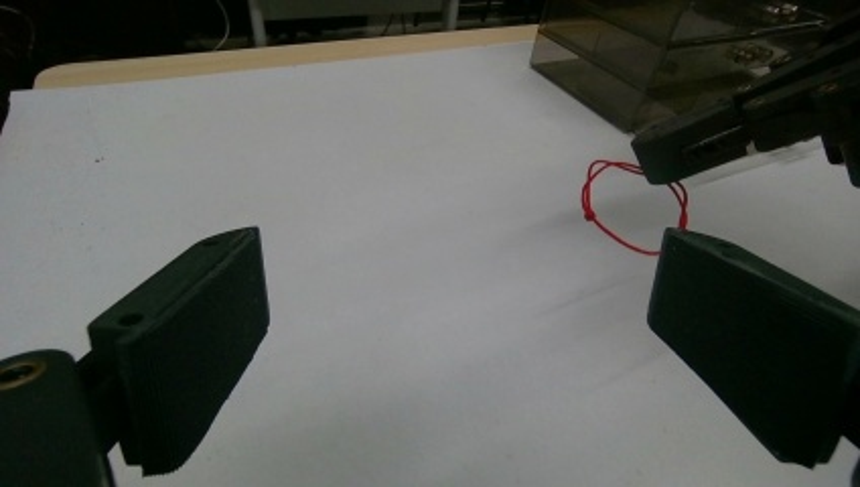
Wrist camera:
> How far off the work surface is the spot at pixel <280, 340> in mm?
0 mm
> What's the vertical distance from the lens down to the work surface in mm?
164 mm
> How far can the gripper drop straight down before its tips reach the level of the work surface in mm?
83 mm
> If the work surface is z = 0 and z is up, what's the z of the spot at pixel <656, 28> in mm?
77 mm
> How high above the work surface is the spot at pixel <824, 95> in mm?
108 mm
